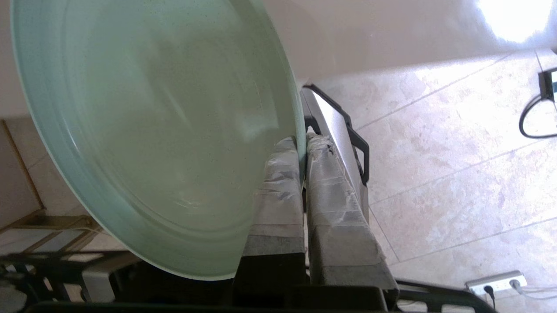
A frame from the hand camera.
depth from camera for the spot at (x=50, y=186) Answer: Around 169.2 cm.
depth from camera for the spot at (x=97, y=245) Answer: Around 180.3 cm.
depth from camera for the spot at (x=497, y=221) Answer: Around 116.6 cm.
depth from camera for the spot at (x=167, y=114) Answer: Around 17.1 cm.
